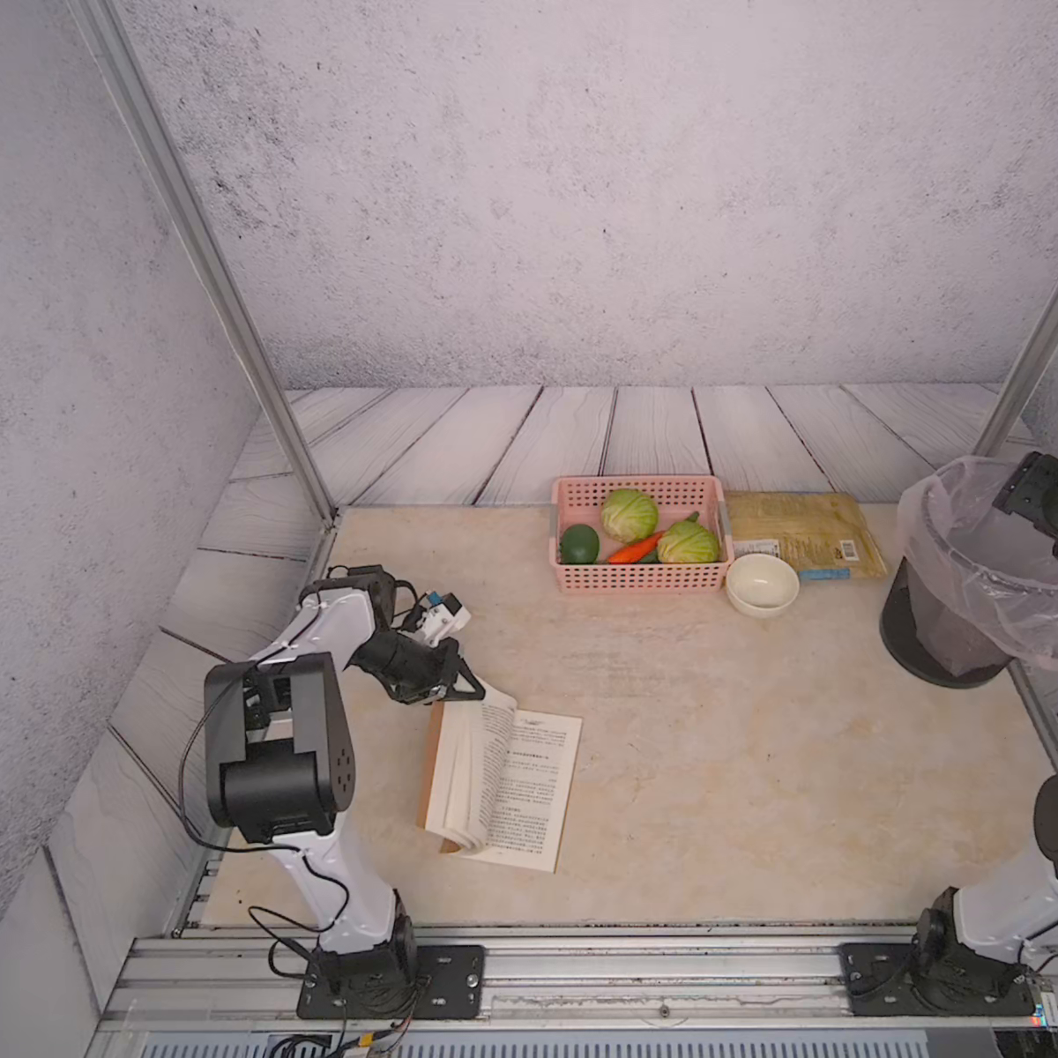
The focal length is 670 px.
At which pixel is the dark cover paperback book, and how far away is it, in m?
(495, 772), 0.833 m
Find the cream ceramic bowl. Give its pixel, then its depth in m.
(759, 585), 1.082 m
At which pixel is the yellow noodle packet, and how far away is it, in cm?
(827, 535), 116.3 cm
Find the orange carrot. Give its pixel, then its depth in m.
(631, 553), 1.141 m
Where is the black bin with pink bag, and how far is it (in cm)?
(977, 584), 79.7 cm
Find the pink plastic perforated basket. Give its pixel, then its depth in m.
(574, 501), 1.210 m
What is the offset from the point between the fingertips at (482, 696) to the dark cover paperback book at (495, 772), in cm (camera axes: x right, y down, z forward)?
2.9, 8.2, -6.7
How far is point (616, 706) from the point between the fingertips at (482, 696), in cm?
20.0
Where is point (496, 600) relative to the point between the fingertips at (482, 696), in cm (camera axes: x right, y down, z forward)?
-1.3, -11.5, 20.0
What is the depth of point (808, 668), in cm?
101.6
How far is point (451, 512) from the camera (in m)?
1.245
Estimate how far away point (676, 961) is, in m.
0.769
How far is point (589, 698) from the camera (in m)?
0.985
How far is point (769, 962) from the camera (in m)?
0.763
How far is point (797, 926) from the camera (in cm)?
80.7
